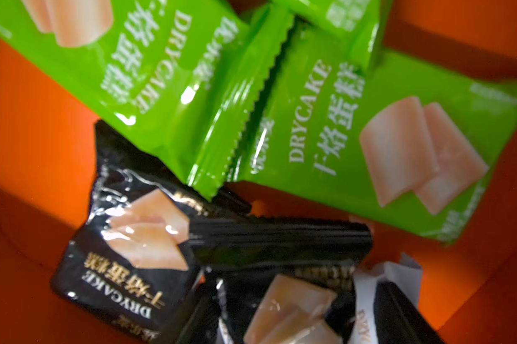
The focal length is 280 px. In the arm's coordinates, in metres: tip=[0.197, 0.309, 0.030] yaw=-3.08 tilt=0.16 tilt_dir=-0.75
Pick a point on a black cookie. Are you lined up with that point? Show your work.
Black cookie: at (288, 330)
Going straight down, the gripper lands at: (284, 306)
Offset right in the image ≈ 0.002 m
Offset up in the image ≈ 0.008 m, after correcting for the viewing angle (in raw pixels, the point is below the landing spot)
Image right, in the arm's axes = (cos(yaw), sin(yaw)) = (cos(-3.08), sin(-3.08)) = (-0.998, -0.062)
Image up, in the arm's axes = (-sin(yaw), cos(yaw)) = (0.062, -0.998)
Move = offset right × image right + offset up × image up = 0.002 × (-0.998, -0.062) + 0.008 × (0.062, -0.998) = (-0.002, -0.008) m
New position = tip + move = (0.197, 0.309) + (-0.002, -0.008) = (0.195, 0.301) m
Distance to move = √((-0.002)² + (-0.008)²) = 0.008 m
Lined up (within 0.02 m)? 0.008 < 0.02, so yes
